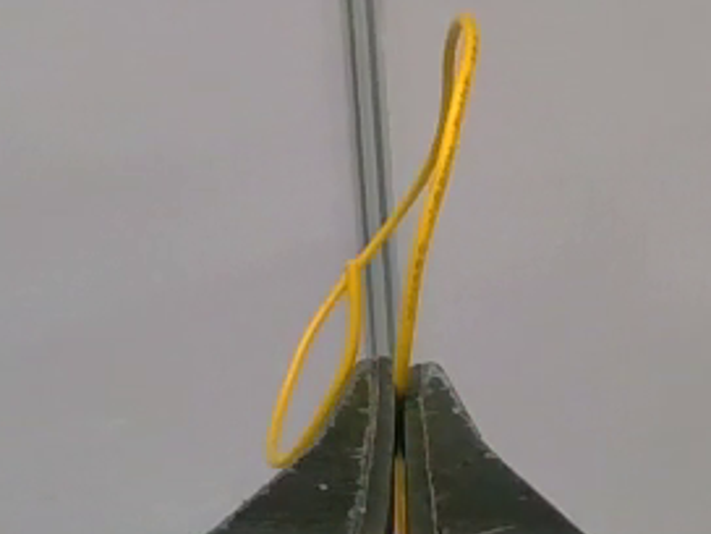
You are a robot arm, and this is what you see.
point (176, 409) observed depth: 102 cm.
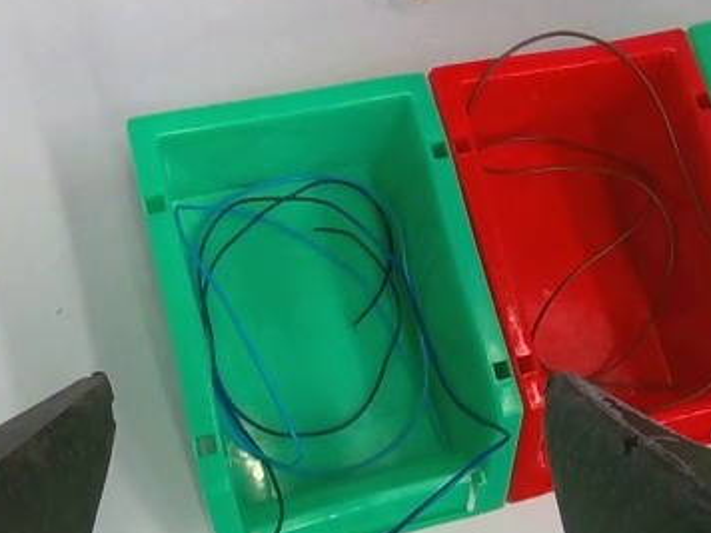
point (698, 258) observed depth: 35 cm.
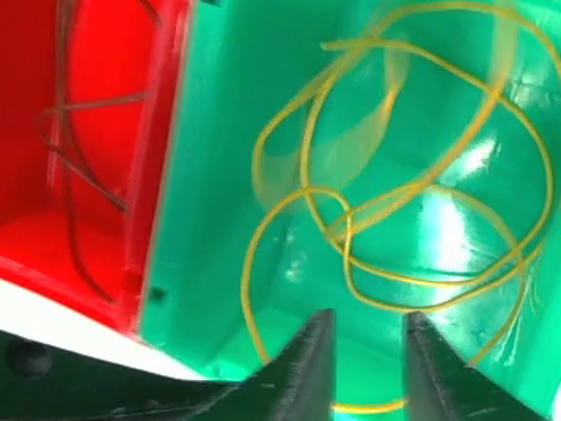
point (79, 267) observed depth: 26 cm.
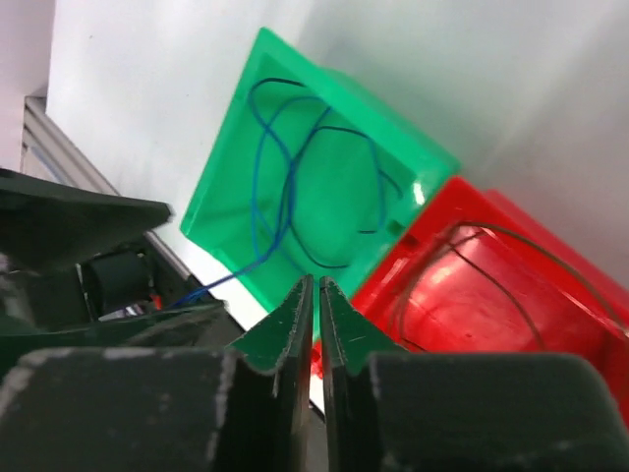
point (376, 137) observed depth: 17 cm.
